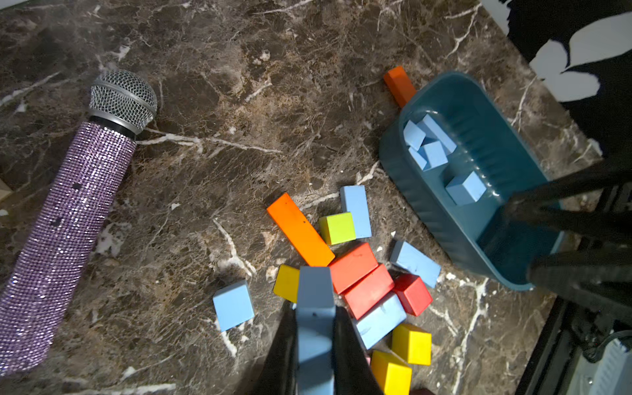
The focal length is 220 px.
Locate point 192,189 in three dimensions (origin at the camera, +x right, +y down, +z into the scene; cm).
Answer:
(-12.6, -0.2, 23.7)

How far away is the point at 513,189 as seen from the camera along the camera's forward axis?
323mm

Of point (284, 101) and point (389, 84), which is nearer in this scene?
point (284, 101)

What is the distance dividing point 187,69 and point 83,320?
0.256 metres

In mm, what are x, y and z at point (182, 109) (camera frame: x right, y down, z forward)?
(-144, -87, 250)

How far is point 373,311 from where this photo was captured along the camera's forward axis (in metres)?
0.247

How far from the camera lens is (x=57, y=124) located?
8.54 inches

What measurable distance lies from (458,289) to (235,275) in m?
0.289

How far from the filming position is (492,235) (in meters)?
0.325

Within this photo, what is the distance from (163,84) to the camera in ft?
0.820

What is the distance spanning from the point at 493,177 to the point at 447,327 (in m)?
0.216

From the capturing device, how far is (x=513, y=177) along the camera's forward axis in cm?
31.5

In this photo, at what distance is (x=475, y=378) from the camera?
28.1 cm

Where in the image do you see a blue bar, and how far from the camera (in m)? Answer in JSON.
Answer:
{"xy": [314, 290], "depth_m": 0.084}

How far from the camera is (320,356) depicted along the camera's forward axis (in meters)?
0.084

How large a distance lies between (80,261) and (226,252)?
11.4 centimetres

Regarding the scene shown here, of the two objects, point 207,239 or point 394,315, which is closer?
point 207,239
